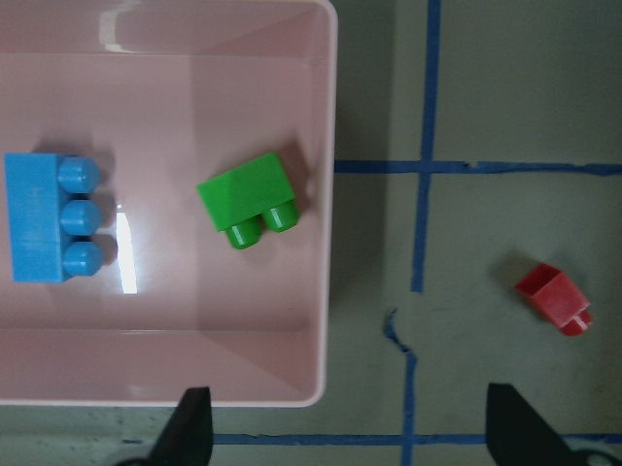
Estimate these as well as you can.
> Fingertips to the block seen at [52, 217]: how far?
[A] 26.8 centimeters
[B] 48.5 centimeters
A
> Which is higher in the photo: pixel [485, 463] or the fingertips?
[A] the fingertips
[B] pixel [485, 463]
A
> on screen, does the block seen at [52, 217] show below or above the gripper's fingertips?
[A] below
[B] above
B
